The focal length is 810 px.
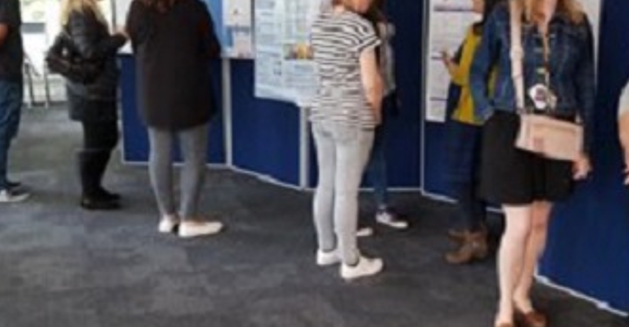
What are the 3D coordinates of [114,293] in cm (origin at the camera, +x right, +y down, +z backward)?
(-89, 58, -375)

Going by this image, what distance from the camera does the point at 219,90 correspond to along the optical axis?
6.03 meters

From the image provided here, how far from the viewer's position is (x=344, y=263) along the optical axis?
12.7 ft

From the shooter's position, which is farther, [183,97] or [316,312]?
[183,97]

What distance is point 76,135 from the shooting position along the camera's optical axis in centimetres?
783

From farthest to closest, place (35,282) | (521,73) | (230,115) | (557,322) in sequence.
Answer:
(230,115)
(35,282)
(557,322)
(521,73)

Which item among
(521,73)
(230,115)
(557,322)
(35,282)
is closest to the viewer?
(521,73)

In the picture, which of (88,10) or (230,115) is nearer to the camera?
(88,10)

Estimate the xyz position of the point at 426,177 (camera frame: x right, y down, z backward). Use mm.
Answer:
(737, 92, -5310)

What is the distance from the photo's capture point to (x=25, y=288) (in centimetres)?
384

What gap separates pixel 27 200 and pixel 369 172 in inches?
87.4

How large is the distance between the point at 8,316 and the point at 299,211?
197 centimetres

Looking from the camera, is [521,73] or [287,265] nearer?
[521,73]

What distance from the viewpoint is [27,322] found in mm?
3465

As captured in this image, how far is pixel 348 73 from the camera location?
3457 millimetres

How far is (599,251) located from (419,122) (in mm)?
2081

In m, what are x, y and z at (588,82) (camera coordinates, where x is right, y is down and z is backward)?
(0.98, -0.29, -2.86)

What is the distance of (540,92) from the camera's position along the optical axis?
2801 mm

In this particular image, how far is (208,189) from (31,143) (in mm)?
2572

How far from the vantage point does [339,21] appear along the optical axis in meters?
3.43

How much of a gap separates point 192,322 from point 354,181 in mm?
923

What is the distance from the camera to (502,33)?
2836 mm

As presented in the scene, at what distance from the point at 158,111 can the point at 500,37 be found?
6.63ft
